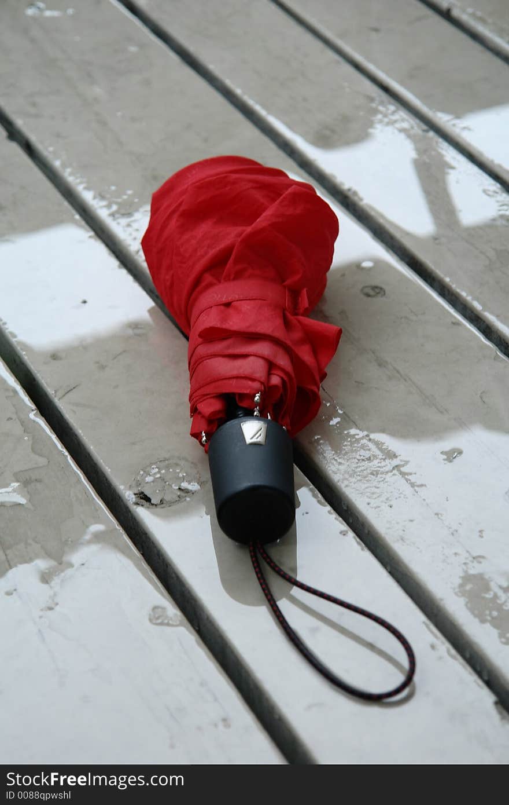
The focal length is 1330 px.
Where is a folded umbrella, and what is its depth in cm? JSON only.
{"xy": [250, 341], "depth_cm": 71.8}
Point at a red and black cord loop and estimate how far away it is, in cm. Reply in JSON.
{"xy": [339, 603], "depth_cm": 65.7}
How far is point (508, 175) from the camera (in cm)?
93.9
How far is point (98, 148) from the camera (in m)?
0.971
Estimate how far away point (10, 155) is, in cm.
97.0
